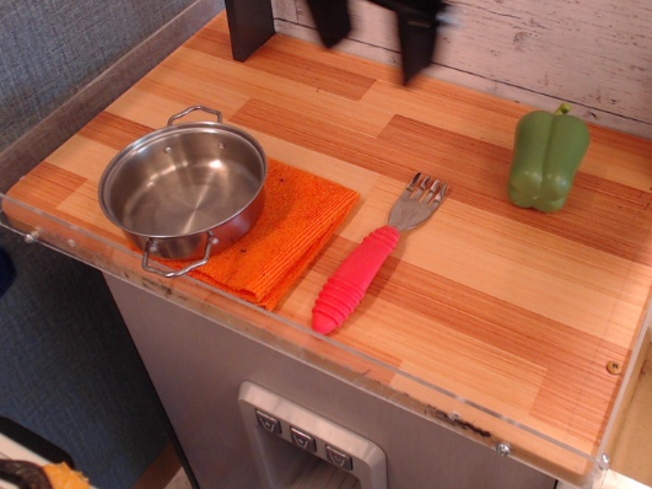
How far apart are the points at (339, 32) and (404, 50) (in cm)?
6.9
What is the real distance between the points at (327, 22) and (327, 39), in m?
0.010
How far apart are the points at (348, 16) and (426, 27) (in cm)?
7.6
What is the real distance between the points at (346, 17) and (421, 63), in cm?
6.1
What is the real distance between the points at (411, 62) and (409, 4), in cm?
3.2
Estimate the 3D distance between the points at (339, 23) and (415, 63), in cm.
6.9
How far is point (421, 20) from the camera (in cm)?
35.4
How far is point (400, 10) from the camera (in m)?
0.349
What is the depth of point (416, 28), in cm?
35.4
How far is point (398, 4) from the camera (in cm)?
35.0
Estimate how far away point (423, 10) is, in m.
0.351
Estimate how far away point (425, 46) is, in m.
0.382
